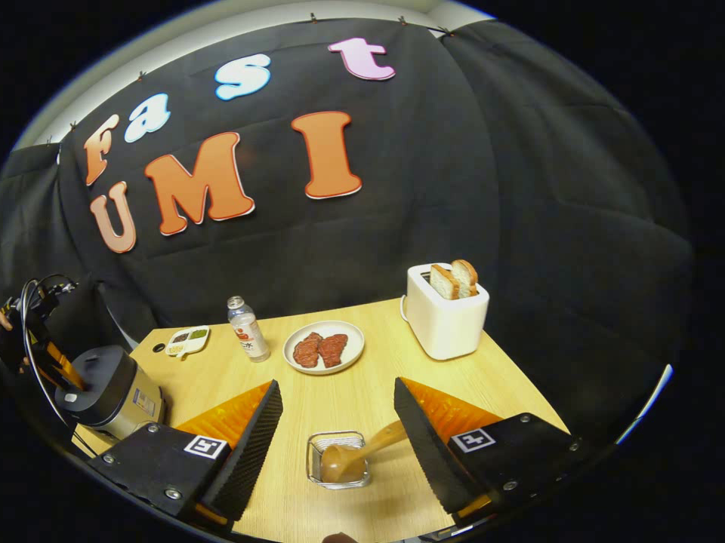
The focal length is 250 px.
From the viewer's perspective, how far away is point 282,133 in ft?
1.83

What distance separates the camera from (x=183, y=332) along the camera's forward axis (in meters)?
0.68

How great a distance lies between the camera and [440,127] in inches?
23.78

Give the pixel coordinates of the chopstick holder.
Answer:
(314,461)

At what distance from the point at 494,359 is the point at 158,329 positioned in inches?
47.26

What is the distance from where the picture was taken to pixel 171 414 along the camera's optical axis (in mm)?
326

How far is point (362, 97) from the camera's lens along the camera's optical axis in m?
0.55

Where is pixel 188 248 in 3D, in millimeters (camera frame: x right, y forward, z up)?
(-567, 642, 91)

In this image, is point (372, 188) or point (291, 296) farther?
point (291, 296)

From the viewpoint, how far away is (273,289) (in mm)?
751

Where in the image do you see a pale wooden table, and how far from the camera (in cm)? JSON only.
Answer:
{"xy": [329, 407], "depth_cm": 38.7}

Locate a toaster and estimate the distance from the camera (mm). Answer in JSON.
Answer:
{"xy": [446, 310], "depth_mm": 418}

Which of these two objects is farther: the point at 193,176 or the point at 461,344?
the point at 193,176

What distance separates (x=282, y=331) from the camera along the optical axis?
26.33 inches

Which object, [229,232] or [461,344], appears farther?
[229,232]

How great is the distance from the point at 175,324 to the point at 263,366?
56.0 centimetres

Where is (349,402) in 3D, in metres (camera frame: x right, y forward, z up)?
(-0.017, 0.397, -0.281)

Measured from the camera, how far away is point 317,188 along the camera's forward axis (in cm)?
64.6

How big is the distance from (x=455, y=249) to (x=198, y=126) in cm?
94.8

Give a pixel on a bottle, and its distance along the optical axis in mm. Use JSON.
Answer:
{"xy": [247, 328], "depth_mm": 498}

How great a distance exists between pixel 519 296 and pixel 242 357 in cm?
89.0
